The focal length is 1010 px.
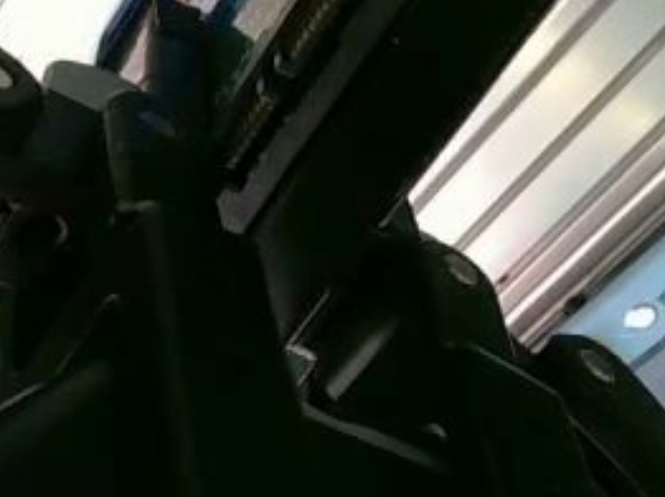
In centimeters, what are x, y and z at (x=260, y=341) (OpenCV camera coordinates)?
(-0.6, 0.8, 8.8)

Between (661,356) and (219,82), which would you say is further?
(661,356)

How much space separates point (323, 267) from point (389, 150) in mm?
17

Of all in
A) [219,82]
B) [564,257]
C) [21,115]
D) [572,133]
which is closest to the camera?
[21,115]

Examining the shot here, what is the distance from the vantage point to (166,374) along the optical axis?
0.259ft

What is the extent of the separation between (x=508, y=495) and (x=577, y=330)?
539mm

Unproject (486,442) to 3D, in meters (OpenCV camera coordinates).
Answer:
(0.013, 0.017, 0.093)

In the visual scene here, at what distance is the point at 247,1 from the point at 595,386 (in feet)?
0.232

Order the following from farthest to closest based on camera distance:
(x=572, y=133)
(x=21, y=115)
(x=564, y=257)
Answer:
(x=564, y=257) → (x=572, y=133) → (x=21, y=115)

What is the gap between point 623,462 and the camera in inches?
4.52

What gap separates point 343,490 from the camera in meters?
0.088

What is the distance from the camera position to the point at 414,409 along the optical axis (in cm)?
10.9

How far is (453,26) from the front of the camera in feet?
0.366

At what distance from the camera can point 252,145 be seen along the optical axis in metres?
0.120

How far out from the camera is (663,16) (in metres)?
0.541

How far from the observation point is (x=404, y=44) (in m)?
0.112

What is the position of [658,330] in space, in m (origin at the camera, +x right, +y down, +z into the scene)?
(0.185, 0.046, 0.614)

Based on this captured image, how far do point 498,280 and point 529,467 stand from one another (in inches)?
21.68

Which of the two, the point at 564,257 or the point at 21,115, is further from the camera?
the point at 564,257

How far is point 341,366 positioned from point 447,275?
1.7 cm

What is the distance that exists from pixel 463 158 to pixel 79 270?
19.20 inches

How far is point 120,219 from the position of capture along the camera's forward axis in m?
0.097
